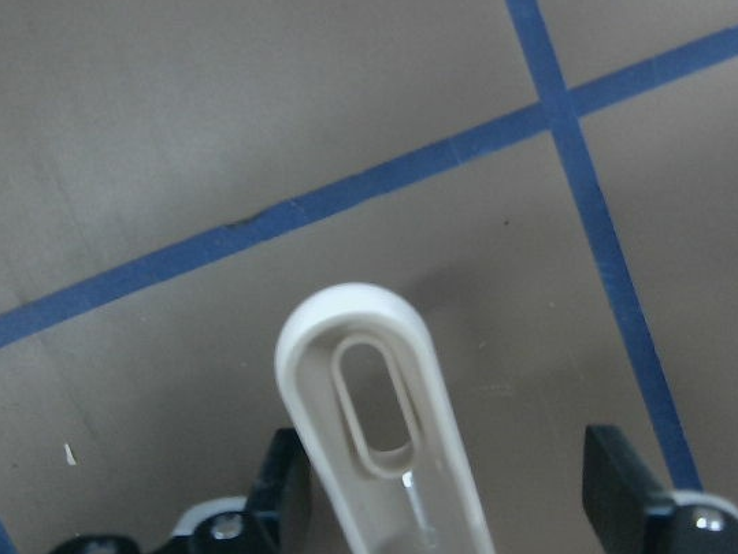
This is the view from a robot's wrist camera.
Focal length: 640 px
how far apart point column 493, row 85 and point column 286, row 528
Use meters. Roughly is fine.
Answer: 0.15 meters.
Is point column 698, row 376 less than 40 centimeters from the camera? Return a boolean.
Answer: True
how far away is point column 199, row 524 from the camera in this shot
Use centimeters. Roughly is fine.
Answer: 10 centimeters.
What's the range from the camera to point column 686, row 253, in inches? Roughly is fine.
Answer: 8 inches.
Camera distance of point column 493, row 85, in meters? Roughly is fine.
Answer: 0.21 meters.
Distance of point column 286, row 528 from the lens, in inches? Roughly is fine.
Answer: 5 inches.
